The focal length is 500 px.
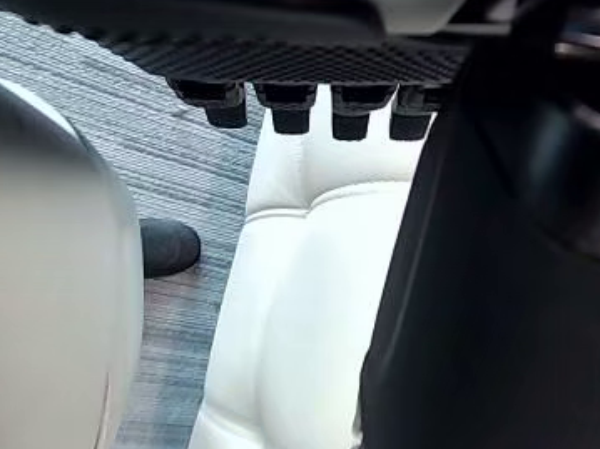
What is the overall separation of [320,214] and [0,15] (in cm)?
46.0

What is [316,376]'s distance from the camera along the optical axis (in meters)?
0.342

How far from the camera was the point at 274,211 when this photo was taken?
47.9 centimetres

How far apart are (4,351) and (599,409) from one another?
0.437 feet

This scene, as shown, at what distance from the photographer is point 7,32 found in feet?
1.900

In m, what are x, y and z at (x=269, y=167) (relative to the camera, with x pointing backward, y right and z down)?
(-0.525, -0.032, -0.060)

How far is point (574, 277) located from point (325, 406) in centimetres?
30.6

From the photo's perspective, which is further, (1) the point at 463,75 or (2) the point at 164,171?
(2) the point at 164,171

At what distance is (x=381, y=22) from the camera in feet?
0.171

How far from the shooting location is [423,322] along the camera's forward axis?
6.0cm

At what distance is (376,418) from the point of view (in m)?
0.071

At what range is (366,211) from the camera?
1.150 ft

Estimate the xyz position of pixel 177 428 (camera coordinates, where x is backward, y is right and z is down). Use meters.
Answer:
(-0.622, -0.144, 0.242)

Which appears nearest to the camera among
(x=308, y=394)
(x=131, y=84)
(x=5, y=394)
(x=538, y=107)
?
(x=538, y=107)

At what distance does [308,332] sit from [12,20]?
505 millimetres

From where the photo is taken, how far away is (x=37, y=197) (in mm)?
145

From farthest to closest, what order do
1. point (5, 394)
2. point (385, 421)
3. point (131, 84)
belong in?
1. point (131, 84)
2. point (5, 394)
3. point (385, 421)

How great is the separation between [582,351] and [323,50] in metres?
0.045

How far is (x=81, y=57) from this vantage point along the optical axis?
605 mm

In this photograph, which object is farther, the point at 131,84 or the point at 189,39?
the point at 131,84

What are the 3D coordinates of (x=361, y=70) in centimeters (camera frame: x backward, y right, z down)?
(-7.0, 0.9, -2.2)

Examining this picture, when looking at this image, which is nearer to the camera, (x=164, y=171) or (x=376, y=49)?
(x=376, y=49)

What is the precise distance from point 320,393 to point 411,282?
0.294 metres
